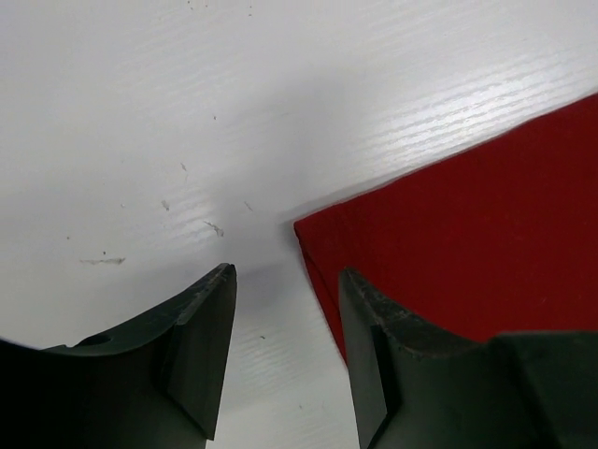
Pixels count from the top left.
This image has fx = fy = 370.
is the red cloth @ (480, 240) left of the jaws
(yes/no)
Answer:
no
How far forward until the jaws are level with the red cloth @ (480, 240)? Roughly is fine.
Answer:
3cm
